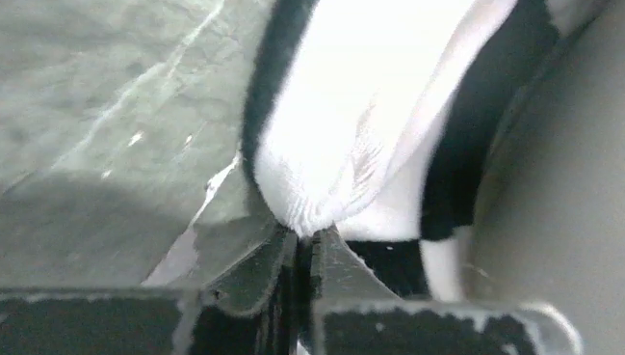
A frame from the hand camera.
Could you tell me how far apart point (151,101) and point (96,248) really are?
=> ~1.4 inches
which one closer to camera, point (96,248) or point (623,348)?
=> Point (96,248)
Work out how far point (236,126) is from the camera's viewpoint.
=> ~4.2 inches
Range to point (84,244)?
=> ~3.6 inches
